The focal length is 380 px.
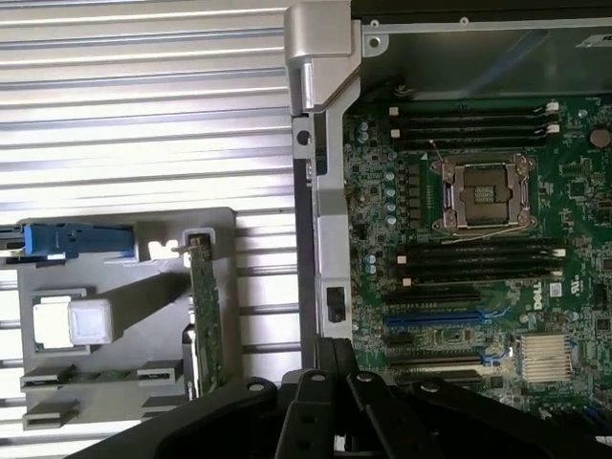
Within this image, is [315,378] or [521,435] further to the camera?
[315,378]

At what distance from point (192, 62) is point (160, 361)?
0.300 metres

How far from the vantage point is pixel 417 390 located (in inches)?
4.21

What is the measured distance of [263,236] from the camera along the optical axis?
1.244ft

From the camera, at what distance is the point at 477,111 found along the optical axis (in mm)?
353

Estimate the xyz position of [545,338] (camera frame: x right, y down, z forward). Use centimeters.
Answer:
(22.8, 10.0, 35.7)

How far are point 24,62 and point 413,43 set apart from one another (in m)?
0.384

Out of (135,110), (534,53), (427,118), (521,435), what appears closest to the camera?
(521,435)

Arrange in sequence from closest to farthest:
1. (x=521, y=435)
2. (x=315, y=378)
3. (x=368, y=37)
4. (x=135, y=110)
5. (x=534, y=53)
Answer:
(x=521, y=435) → (x=315, y=378) → (x=368, y=37) → (x=534, y=53) → (x=135, y=110)

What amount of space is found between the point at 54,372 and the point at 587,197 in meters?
0.537

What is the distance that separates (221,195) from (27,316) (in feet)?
0.740

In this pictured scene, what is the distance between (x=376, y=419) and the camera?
0.089 m

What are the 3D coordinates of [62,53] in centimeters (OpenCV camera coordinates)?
(-24.5, -18.2, 37.6)

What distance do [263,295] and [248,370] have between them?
0.078 m

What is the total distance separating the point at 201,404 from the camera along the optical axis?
0.322 feet

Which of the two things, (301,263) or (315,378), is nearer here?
(315,378)

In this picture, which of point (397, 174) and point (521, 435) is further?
point (397, 174)

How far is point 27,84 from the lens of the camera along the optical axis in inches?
14.82

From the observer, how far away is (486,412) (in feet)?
0.310

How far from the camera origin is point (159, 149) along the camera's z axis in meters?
0.378

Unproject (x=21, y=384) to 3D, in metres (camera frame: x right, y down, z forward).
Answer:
(-0.267, 0.142, 0.350)

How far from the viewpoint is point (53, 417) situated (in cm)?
35.1
